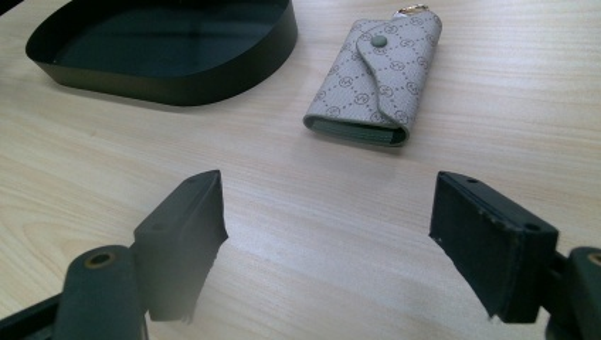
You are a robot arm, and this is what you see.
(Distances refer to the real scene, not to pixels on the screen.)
The vector from pixel <270, 23> to pixel <88, 184> has a length of 20.3 cm.
Measured from the camera, pixel <278, 284> is 15.0 cm away.
From the lens, pixel <270, 23> is about 28.5 cm away.
Pixel <88, 184> has a depth from the camera of 21.7 cm.
The estimated depth of pixel <55, 285> from the camera is 17.5 cm.
The distance from the camera to pixel <145, 180> comes out to 20.8 cm.
Pixel <291, 84> sits 23.5 cm from the camera.
